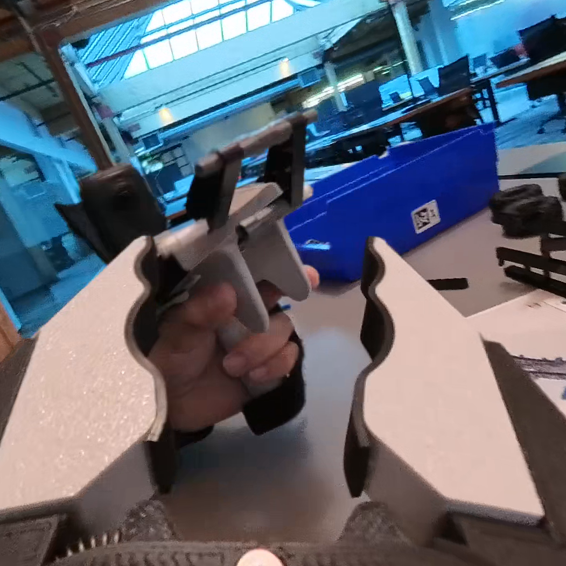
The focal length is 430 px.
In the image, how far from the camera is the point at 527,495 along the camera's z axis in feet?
0.212

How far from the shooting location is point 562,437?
0.073 metres

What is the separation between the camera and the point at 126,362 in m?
0.082

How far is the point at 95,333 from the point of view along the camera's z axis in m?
0.088

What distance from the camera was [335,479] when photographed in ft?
0.808

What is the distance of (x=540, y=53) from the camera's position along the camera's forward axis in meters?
3.995

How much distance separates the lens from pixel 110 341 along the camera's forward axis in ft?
0.284

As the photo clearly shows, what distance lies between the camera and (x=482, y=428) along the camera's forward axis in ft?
0.242

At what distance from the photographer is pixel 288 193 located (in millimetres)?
171
